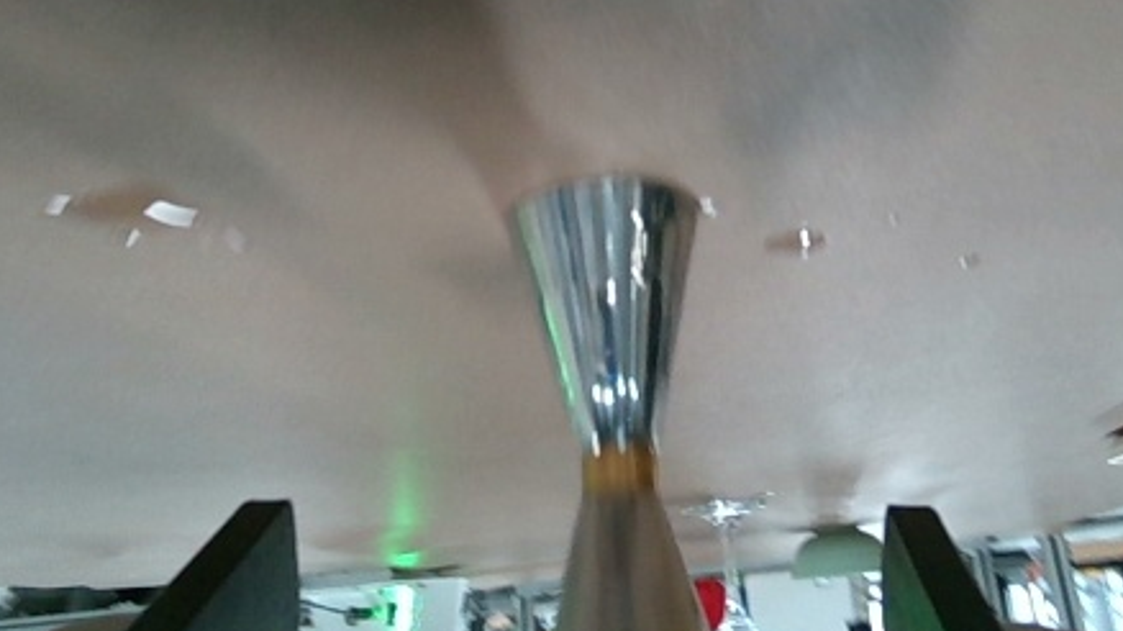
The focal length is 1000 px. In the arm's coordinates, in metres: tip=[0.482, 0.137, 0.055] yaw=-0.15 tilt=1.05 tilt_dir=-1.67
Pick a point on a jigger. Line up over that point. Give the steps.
Jigger: pixel (606, 306)
Spot straight below the gripper: (588, 564)
Offset right in the image ≈ 0.007 m
Offset up in the image ≈ -0.008 m, ignoring height (the point only appears above the landing spot because of the viewpoint)
Image right, in the arm's axes = (cos(yaw), sin(yaw)) = (cos(-0.15), sin(-0.15)) = (0.989, -0.149)
Image up, in the arm's axes = (-sin(yaw), cos(yaw)) = (0.149, 0.989)
Move = offset right × image right + offset up × image up = 0.007 × (0.989, -0.149) + (-0.008) × (0.149, 0.989) = (0.006, -0.009) m
Goal = tip + move = (0.482, 0.137) + (0.006, -0.009) = (0.488, 0.128) m
Length of the move = √(0.006² + (-0.009)²) = 0.011 m
Lined up already (within 0.02 m)? 0.011 < 0.02, so yes
